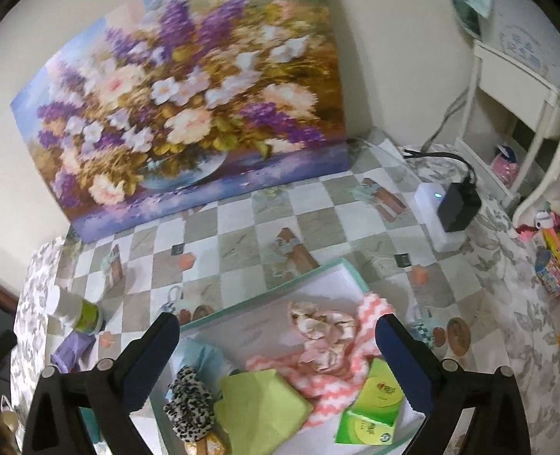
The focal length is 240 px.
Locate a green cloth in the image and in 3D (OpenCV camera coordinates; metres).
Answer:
(263,416), at (-0.016, 0.192, 0.183)

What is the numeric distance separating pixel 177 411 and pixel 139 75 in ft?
1.443

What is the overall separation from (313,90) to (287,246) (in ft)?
0.786

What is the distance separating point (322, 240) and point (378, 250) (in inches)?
3.18

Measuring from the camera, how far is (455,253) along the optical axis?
0.284 metres

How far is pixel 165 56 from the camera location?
0.799 feet

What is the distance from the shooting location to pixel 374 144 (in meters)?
0.440

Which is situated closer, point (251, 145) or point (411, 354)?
point (411, 354)

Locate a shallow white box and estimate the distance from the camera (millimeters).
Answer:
(248,331), 265 millimeters

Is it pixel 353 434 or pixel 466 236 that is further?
pixel 466 236

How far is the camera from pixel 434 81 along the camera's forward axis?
0.354 m

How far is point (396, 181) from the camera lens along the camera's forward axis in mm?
377

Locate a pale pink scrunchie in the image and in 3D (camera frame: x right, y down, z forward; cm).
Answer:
[323, 330], at (4.5, 10.5, 22.4)

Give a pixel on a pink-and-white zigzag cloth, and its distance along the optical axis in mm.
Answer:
[333,382], 188 mm

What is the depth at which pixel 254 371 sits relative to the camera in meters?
0.208

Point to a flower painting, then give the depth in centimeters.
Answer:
(194, 101), 29.8 centimeters

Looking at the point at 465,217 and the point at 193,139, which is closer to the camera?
the point at 465,217

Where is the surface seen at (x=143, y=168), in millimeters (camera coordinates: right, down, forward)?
(-231, -106, 346)

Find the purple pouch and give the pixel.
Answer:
[73, 353]

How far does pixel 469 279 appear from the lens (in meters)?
0.257

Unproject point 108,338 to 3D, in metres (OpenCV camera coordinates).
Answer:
(-0.282, 0.177, 0.280)

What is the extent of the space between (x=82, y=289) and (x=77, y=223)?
14.8cm

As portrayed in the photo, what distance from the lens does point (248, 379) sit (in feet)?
0.676
